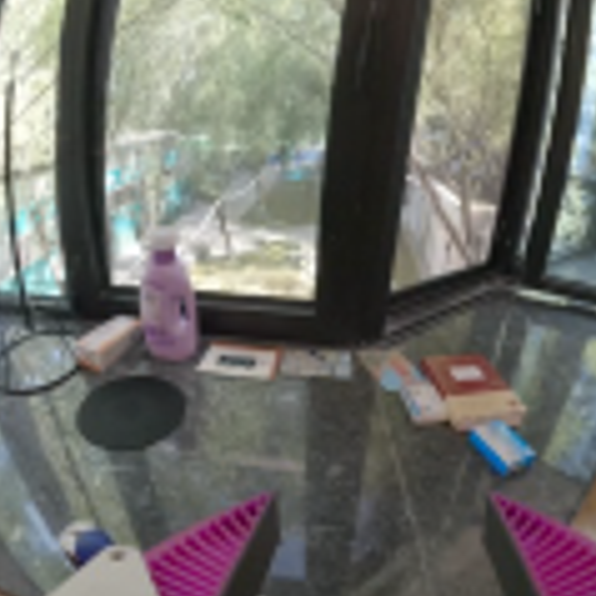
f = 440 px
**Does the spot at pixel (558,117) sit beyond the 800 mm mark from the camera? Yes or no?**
Yes

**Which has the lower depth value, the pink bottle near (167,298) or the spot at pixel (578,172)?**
The pink bottle near (167,298)

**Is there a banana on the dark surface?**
No, there is no banana on it.

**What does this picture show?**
A gripper with bright magenta ridged fingers is over a dark, shiny surface by a window, with a purple-pink bottle, a black round disc and several small boxes on it.

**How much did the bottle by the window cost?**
Can't tell from the photo.

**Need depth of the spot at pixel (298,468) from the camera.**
Around 642 mm

